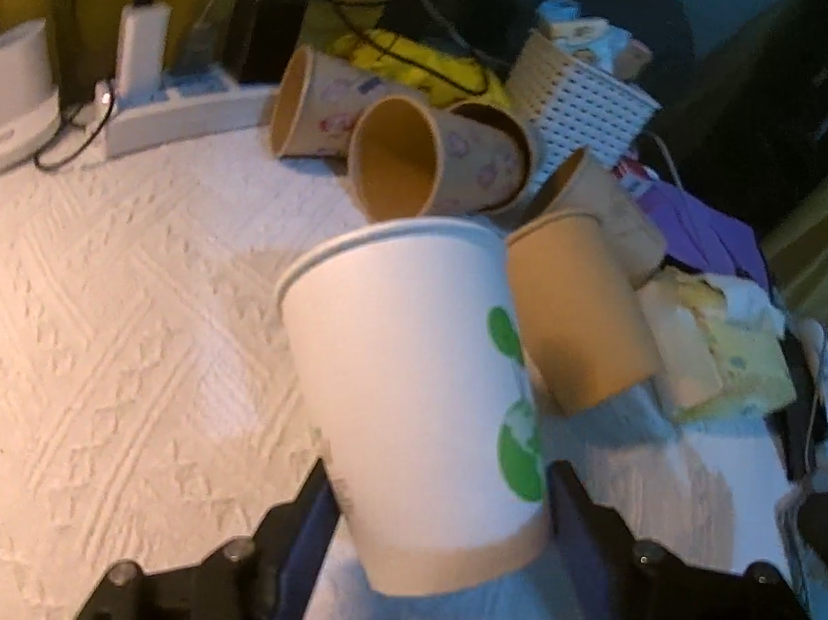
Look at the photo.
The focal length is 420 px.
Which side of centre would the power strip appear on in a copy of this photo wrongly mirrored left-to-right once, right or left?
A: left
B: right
B: right
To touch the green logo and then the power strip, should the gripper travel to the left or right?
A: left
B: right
A: left
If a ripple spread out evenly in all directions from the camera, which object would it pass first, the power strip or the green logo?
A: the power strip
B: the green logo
B: the green logo
